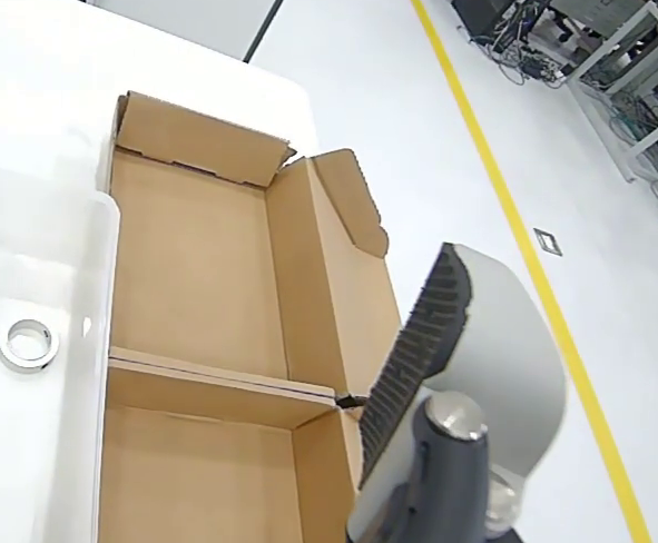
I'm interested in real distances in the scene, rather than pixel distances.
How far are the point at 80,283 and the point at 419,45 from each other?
3123 mm

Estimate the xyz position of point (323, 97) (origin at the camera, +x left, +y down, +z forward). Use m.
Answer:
(0.044, -0.744, 2.351)

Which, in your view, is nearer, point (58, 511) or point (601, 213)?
point (58, 511)

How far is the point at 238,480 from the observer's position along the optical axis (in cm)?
45.4

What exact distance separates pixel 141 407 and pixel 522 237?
2298mm

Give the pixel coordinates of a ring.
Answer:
(30,344)

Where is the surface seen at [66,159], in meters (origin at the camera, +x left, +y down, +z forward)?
(0.285, -0.122, 0.531)

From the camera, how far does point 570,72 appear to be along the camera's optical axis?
428.6 centimetres

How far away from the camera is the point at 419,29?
3.341m

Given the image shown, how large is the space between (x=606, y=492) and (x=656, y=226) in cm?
200.0

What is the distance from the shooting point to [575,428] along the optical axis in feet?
6.461

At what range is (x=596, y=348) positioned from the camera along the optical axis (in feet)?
7.640

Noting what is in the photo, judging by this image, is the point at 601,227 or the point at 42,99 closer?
the point at 42,99

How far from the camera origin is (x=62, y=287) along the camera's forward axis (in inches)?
17.60

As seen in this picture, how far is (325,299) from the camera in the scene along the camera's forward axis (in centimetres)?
55.3

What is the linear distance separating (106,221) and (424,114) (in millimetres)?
2483

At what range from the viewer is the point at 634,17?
3.930 m

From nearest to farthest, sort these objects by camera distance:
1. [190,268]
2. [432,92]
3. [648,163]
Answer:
[190,268]
[432,92]
[648,163]
